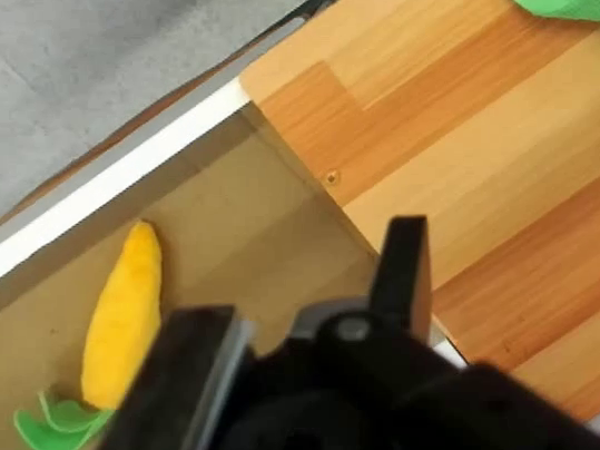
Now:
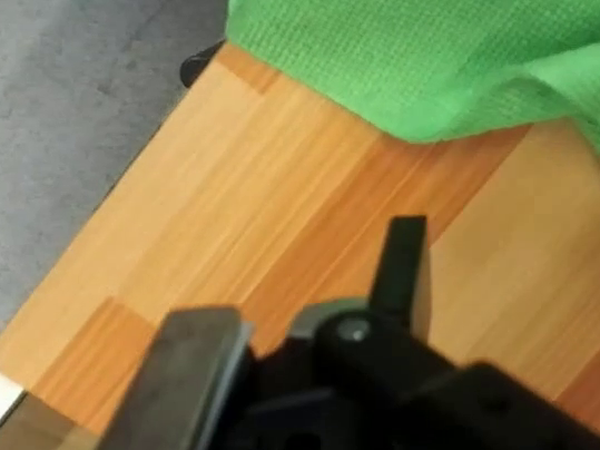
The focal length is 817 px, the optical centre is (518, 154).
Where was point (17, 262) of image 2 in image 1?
[58, 71]
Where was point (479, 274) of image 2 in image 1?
[541, 110]
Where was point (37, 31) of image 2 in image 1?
out of view
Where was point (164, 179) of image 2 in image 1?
out of view
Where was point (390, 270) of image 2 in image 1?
on the gripper
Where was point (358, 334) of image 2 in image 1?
on the gripper
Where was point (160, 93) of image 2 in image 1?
out of view
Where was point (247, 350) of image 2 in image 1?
on the gripper
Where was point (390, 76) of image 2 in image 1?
out of view
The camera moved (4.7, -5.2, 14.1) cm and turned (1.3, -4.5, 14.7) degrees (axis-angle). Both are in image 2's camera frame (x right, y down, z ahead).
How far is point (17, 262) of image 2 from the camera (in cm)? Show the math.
In image 1: (58, 71)
Lens distortion: small
With the camera's turn undone = (58, 71) rotated by (-1.3, 4.5, -14.7) degrees = (135, 199)
Shift in x = 135 - 17 = 118 px
Pixels from centre = 135 - 518 = -383 px
Depth = (focal length * move right - pixels from centre * move ahead) / shift = (817 * 4.7 - (-383) * 14.1) / 118 = (3839.9 - (-5400.3)) / 118 = 9240.2 / 118 = 78.3 cm
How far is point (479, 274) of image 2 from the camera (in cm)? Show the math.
In image 1: (541, 110)
Lens distortion: small
With the camera's turn undone = (541, 110) rotated by (-1.3, 4.5, -14.7) degrees = (595, 116)
Shift in y = 116 - 274 = -158 px
Pixels from centre = 116 - 154 = -38 px
Depth = (focal length * move down - pixels from centre * move ahead) / shift = (817 * (-5.2) - (-38) * 14.1) / (-158) = (-4248.4 - (-535.8)) / (-158) = -3712.6 / (-158) = 23.5 cm
